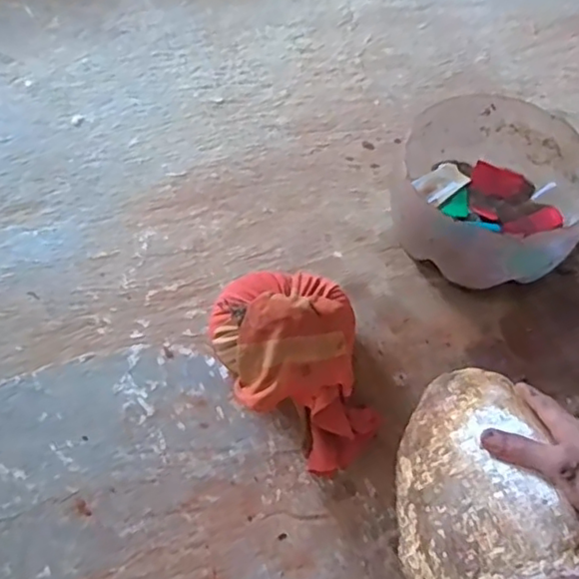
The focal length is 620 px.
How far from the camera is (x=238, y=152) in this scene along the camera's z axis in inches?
35.83

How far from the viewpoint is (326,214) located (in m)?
0.843

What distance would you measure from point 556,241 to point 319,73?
48.9 centimetres

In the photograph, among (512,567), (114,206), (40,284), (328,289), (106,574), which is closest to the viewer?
(512,567)

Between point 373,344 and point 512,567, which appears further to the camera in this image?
point 373,344

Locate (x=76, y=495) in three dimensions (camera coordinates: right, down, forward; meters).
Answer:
(-0.220, 0.214, 0.629)

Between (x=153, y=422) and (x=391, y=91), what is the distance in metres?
0.637

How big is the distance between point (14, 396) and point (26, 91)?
0.505 m

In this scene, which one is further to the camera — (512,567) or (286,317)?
(286,317)

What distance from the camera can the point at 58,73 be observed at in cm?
99.1

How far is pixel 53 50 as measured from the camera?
40.03 inches

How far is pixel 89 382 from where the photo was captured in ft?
2.286

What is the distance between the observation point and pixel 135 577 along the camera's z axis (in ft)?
1.928

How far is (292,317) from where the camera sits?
0.593 m

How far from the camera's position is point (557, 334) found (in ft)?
2.430

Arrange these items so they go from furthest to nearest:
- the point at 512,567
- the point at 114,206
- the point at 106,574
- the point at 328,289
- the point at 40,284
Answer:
the point at 114,206 → the point at 40,284 → the point at 328,289 → the point at 106,574 → the point at 512,567

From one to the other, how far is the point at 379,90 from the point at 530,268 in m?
0.421

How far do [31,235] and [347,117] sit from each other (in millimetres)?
485

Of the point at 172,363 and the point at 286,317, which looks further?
the point at 172,363

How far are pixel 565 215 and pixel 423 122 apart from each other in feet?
0.727

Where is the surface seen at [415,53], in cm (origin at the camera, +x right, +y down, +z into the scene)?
(20.8, -38.4, 104.2)

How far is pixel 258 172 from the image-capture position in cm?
88.8

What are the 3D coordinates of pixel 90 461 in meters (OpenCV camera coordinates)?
(-0.210, 0.183, 0.647)
